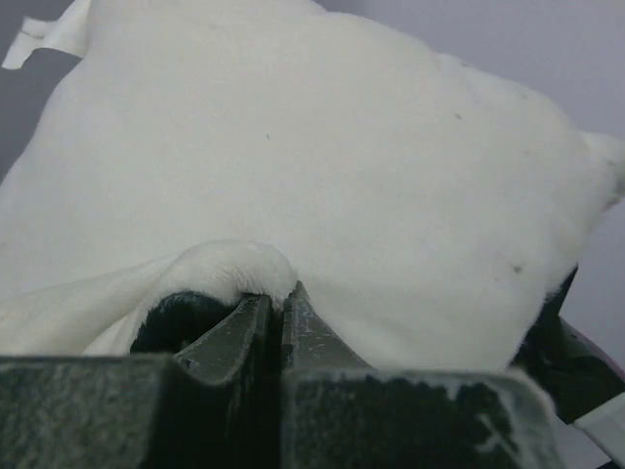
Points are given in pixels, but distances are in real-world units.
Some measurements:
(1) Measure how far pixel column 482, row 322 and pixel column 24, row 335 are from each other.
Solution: 17.1 centimetres
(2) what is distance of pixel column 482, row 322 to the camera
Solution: 17.7 centimetres
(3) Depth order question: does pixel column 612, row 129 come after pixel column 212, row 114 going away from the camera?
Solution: Yes
